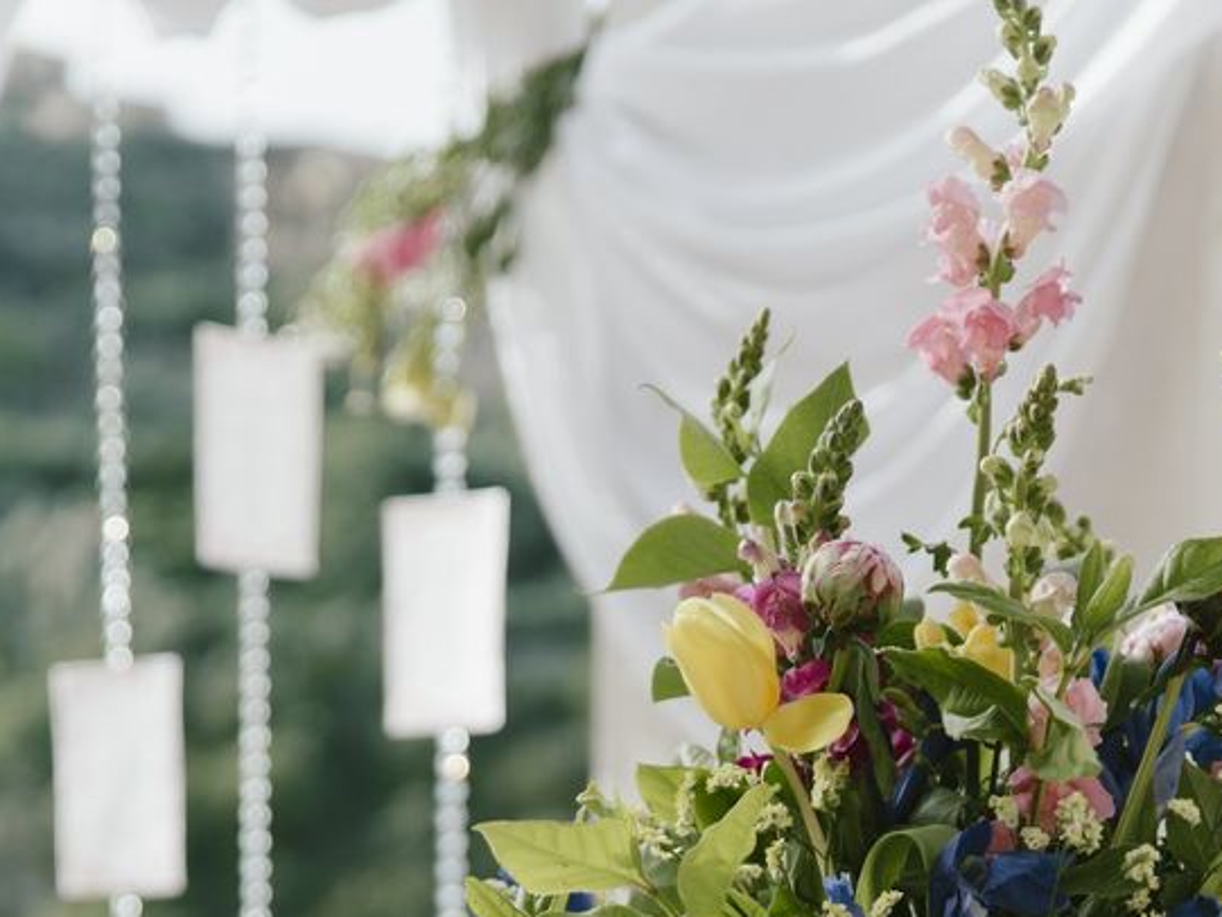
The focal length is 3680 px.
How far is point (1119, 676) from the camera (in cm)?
132.6
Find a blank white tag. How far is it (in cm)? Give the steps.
Position in the image: (258, 452)
Endpoints: (254, 339), (263, 570)
Size in the image = sqrt((263 - 254)^2 + (570 - 339)^2) = 231 px
Real size ≈ 15.4 cm
Depth = focal length * real size / size in the image = 3680 * 15.4 / 231 = 245.3 cm
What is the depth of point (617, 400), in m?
2.26
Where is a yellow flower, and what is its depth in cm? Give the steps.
Position in the image: (748, 676)
Endpoints: (674, 613), (830, 744)
Size in the image = sqrt((830 - 674)^2 + (744 - 613)^2) = 204 px
Real size ≈ 7.1 cm
Depth = focal length * real size / size in the image = 3680 * 7.1 / 204 = 128.1 cm
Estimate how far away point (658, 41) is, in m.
2.20
